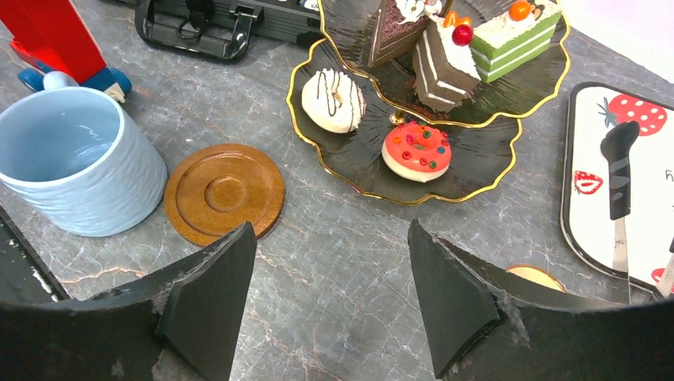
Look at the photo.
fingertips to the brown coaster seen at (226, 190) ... 20.6 cm
